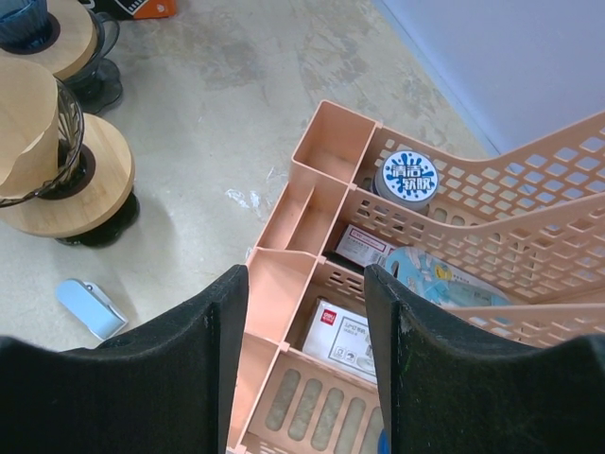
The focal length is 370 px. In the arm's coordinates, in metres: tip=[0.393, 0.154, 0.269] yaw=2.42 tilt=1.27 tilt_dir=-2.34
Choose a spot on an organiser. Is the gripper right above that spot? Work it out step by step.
Organiser: pixel (515, 218)
Going straight down, the gripper lands at: (277, 333)
Gap right in the picture: about 0.184 m
Gap up in the picture: about 0.078 m
Picture right, in the arm's axes = (cos(yaw), sin(yaw)) = (cos(2.42), sin(2.42)) = (-0.751, 0.661)
Picture up, in the arm's axes = (-sin(yaw), cos(yaw)) = (-0.661, -0.751)
Move = gap right * picture right + gap up * picture up = 0.184 * (-0.751, 0.661) + 0.078 * (-0.661, -0.751) = (-0.190, 0.063) m
Target = tip + move = (0.393, 0.154) + (-0.190, 0.063) = (0.203, 0.217) m
Distance to move = sqrt((-0.190)^2 + 0.063^2) = 0.200 m
Lined up (within 0.02 m)? 0.200 >= 0.02, so no
